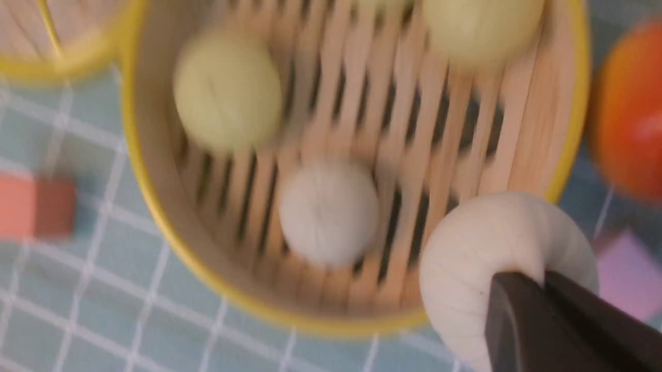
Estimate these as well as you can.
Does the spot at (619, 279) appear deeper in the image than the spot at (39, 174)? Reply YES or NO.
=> NO
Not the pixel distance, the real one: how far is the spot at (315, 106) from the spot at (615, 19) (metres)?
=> around 0.172 m
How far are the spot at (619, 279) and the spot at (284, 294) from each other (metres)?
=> around 0.169 m
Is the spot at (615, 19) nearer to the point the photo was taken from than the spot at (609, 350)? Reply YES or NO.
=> NO
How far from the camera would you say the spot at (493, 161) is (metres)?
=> around 0.241 m
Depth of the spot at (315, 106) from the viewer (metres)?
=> around 0.263 m
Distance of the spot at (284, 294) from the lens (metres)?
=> around 0.258 m
